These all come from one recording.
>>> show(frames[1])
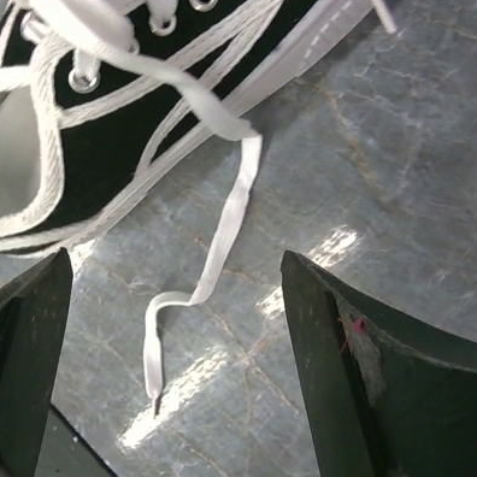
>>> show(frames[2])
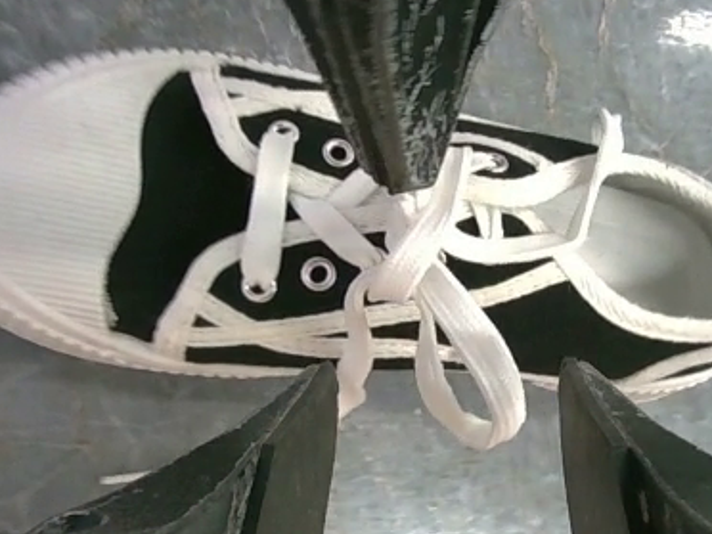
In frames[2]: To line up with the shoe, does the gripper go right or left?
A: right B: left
B
